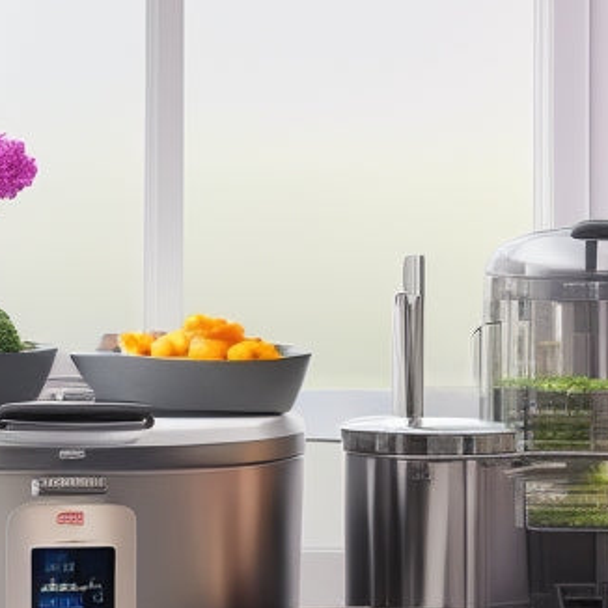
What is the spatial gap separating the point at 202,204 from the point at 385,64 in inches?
10.9

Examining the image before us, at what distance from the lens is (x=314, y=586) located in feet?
6.87

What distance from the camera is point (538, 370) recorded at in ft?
5.67

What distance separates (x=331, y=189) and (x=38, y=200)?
0.35 m

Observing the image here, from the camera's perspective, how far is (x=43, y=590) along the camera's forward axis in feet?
4.99

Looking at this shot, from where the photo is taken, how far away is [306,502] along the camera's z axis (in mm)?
2109

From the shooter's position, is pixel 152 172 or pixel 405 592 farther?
pixel 152 172

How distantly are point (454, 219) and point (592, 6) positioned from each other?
30cm

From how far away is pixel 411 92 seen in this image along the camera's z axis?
2.13 meters

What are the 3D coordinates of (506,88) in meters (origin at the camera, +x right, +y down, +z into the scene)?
(0.24, -0.26, 2.14)

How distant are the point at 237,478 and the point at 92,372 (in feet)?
0.71

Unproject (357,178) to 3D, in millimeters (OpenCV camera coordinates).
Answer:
(63, -151, 2126)

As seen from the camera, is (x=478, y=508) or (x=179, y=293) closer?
(x=478, y=508)

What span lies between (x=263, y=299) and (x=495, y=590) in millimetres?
595

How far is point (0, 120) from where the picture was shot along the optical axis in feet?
6.87

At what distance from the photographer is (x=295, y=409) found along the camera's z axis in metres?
2.13

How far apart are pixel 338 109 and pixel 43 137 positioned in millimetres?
356

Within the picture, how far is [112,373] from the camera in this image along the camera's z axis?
169 cm

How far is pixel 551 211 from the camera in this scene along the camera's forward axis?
2.12m

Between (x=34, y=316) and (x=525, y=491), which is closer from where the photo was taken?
(x=525, y=491)

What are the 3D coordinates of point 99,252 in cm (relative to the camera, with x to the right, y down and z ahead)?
(-25, -6, 211)
